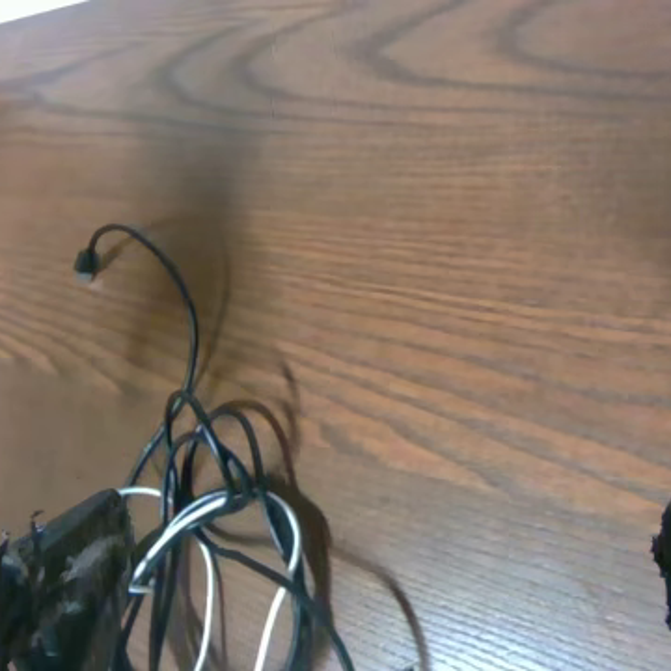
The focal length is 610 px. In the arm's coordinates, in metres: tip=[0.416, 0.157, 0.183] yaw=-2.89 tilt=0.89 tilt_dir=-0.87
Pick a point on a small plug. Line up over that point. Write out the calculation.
Small plug: at (88, 260)
Where the gripper would land: (596, 554)
Offset right in the picture ≈ -0.335 m
Offset up in the picture ≈ 0.200 m
Picture right, in the arm's axes = (cos(yaw), sin(yaw)) = (cos(-2.89), sin(-2.89)) = (-0.969, -0.249)
Picture up, in the arm's axes = (-sin(yaw), cos(yaw)) = (0.249, -0.969)
Move = offset right × picture right + offset up × picture up = -0.335 × (-0.969, -0.249) + 0.200 × (0.249, -0.969) = (0.374, -0.110) m
Goal = tip + move = (0.416, 0.157) + (0.374, -0.110) = (0.790, 0.047) m
Distance to move = √(0.374² + (-0.110)²) = 0.390 m
Lined up already (within 0.02 m)? 0.390 ≥ 0.02, so no
